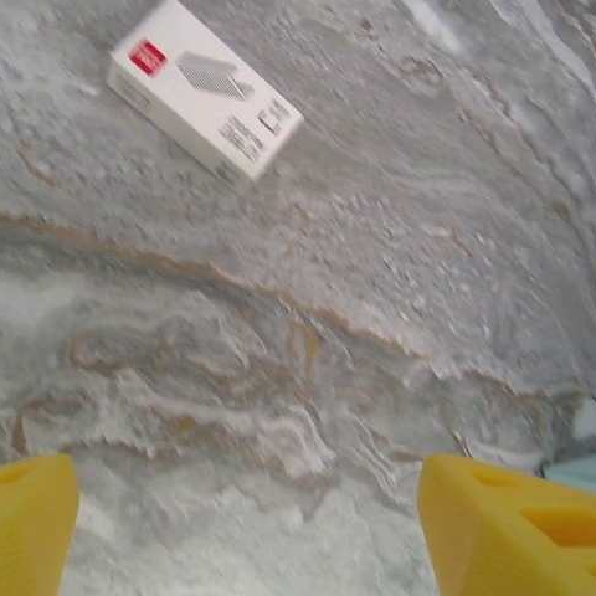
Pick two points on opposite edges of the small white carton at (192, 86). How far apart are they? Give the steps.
True size ≈ 5.5 cm
Edges: (131, 32), (272, 157)
Size in pixels = sqrt((272 - 131)^2 + (157 - 32)^2) = 188 px
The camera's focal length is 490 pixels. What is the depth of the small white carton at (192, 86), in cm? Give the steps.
Depth = focal length * true size / size in pixels = 490 * 5.5 / 188 = 14.3 cm
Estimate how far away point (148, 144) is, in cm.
15.5
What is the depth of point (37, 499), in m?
0.078
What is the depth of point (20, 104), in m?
0.144
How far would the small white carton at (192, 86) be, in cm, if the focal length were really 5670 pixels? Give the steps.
Depth = focal length * true size / size in pixels = 5670 * 5.5 / 188 = 165.9 cm
